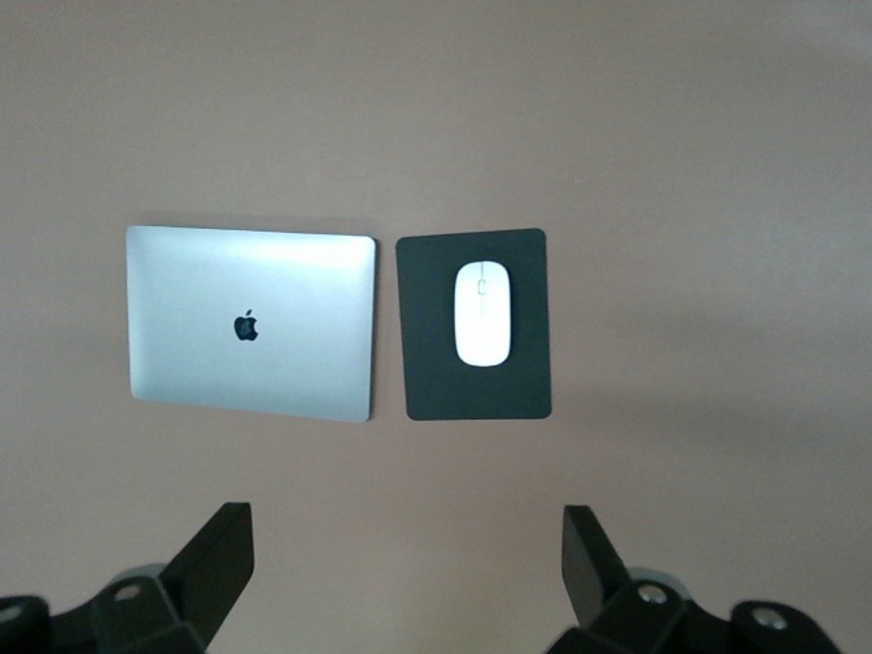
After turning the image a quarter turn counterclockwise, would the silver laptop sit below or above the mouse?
below
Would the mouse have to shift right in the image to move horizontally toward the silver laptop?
no
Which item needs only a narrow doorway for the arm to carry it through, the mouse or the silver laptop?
the mouse
